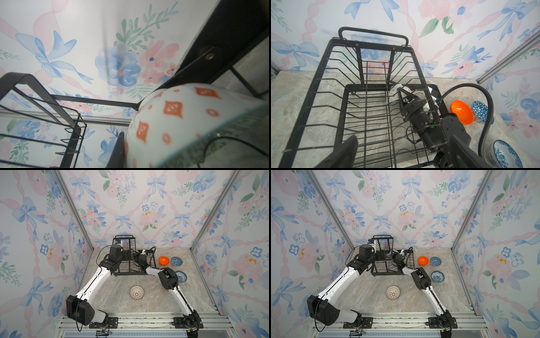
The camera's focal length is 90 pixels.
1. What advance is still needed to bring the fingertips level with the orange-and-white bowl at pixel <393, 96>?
Roughly 21.8 cm.
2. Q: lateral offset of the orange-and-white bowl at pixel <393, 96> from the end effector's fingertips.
Left: 3.2 cm.
